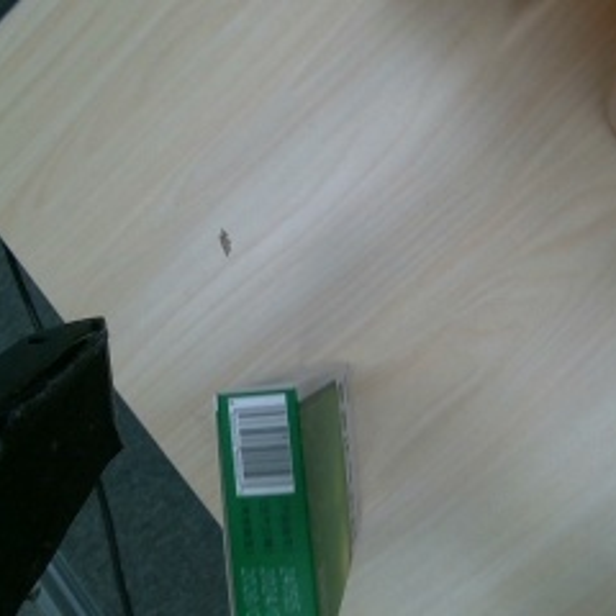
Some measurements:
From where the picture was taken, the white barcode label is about 0.18m away.
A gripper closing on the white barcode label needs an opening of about 0.02m.
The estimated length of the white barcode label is 0.03m.
